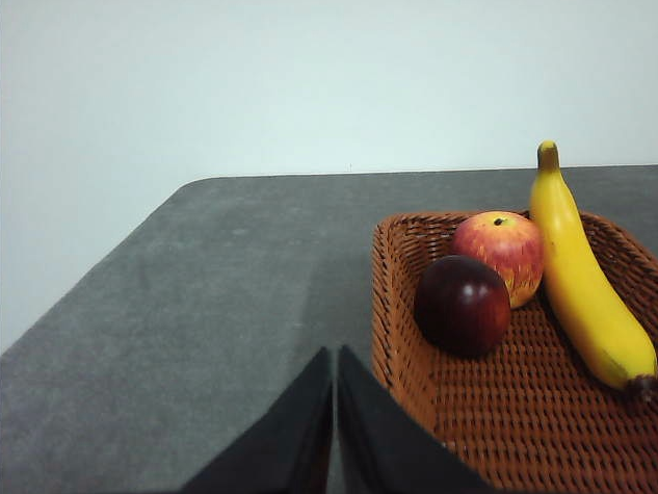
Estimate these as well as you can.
What distance separates the wicker basket at pixel [493, 423] from the camera? Measure in centimetres.
Close to 27.1 cm.
Which one is more distant from the lens: the surface at [470, 347] or the surface at [567, 197]?
The surface at [567, 197] is further.
How far from the camera would you say the surface at [627, 200] is? Measure in centimetres.
It's 57.9 cm away.
In the actual world, the wicker basket at pixel [493, 423] is how far from the surface at [627, 200]? Measure in centimetres.
Around 44.1 cm.
the depth at the surface at [465, 458]? Measure in centimetres.
The surface at [465, 458] sits about 25.2 cm away.
What's the distance from my viewpoint to the surface at [458, 478]? Measure in centimetres.
It's about 6.8 cm away.
